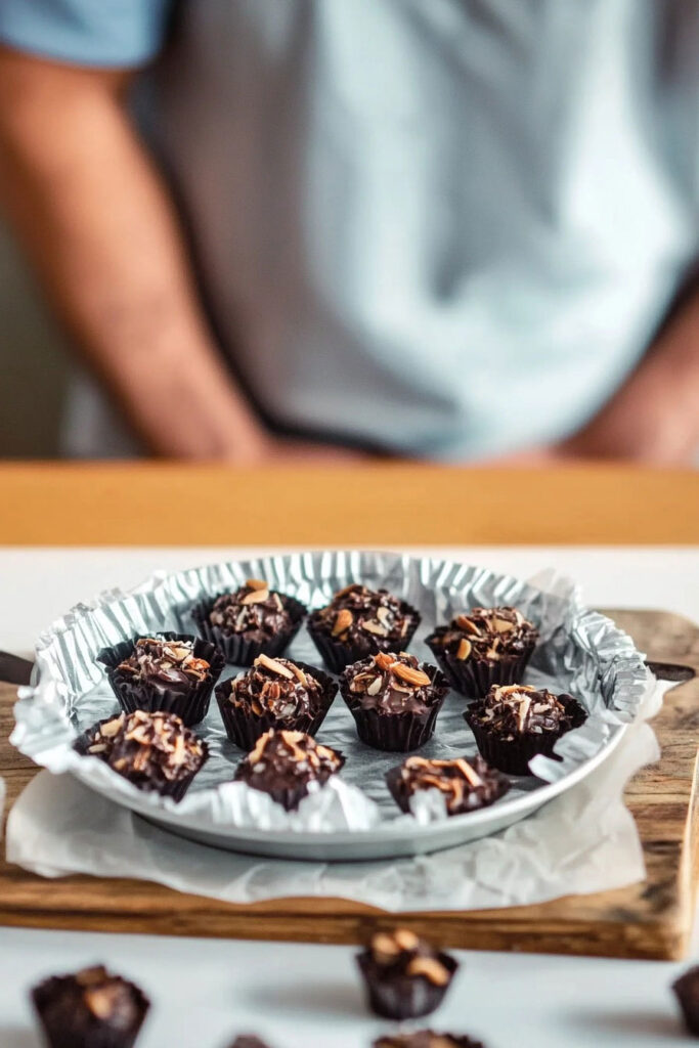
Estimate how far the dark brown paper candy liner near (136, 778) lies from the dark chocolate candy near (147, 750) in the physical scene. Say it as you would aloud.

One centimetre

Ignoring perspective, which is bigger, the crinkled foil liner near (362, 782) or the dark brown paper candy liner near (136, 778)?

The crinkled foil liner

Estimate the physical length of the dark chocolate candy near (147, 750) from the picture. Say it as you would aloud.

Four centimetres

